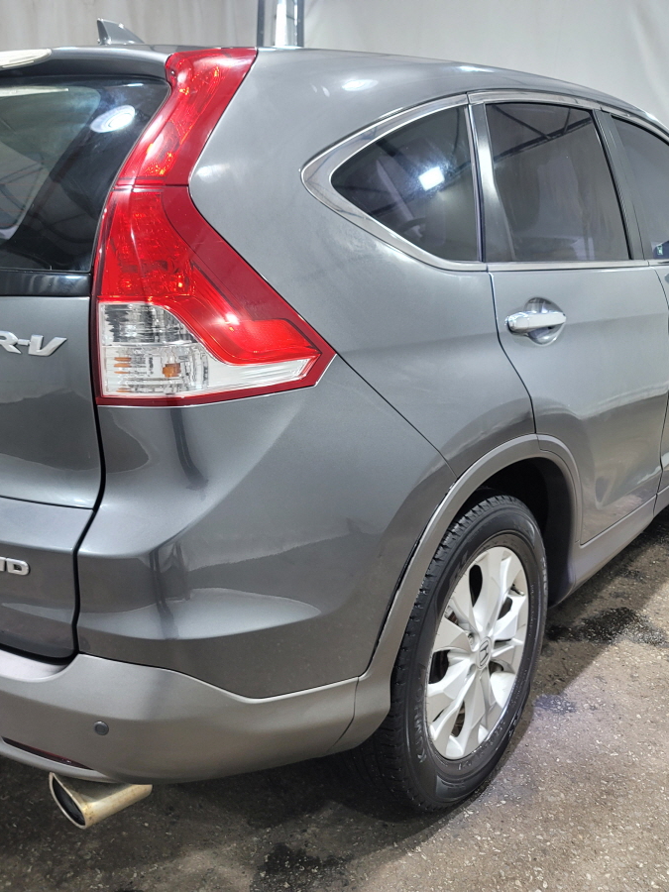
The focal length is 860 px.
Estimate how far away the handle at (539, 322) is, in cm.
171.5
